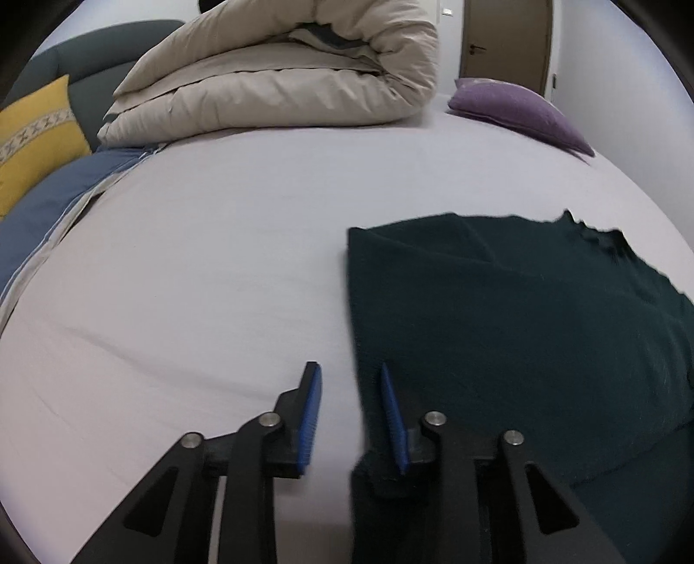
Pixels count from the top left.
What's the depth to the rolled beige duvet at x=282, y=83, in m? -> 0.331 m
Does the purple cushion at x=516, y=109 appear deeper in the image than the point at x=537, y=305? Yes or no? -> yes
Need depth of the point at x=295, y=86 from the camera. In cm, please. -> 33.2 cm
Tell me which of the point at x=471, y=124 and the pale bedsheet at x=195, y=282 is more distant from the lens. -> the point at x=471, y=124
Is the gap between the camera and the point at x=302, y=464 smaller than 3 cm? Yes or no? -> no
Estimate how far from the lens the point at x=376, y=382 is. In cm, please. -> 11.3 cm
